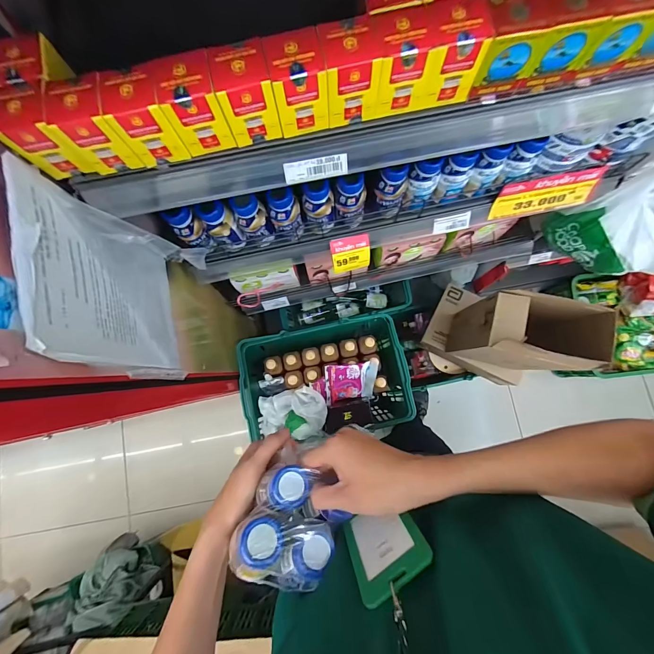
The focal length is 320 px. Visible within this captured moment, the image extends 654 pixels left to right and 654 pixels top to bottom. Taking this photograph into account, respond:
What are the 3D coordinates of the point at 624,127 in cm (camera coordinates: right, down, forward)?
(49.8, -33.4, 53.9)

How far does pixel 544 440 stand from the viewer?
29.7cm

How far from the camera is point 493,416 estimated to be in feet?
4.91

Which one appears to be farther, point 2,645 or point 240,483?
point 2,645

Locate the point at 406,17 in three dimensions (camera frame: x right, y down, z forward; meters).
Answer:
(0.076, -0.298, 0.310)

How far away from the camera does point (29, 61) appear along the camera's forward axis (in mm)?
319

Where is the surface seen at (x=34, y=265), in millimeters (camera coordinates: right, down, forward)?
(-281, -59, 310)

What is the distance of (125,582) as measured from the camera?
1125 millimetres

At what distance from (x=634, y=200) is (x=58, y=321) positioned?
962 millimetres

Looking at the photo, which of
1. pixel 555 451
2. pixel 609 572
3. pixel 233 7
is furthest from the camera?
pixel 233 7

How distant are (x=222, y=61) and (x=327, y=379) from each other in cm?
73.7

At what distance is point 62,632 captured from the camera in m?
1.15

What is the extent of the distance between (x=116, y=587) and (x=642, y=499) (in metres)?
1.50

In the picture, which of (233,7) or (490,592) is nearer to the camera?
(490,592)

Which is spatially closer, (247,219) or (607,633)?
(607,633)

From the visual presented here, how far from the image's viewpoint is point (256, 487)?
0.38 meters

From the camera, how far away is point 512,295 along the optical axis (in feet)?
2.56

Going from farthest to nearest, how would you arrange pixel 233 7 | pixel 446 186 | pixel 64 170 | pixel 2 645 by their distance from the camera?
pixel 2 645, pixel 446 186, pixel 233 7, pixel 64 170

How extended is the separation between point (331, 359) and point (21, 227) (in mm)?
777

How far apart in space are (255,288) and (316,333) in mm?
227

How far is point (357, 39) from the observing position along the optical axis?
0.31 metres

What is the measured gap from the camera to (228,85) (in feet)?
1.00

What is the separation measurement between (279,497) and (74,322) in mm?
285
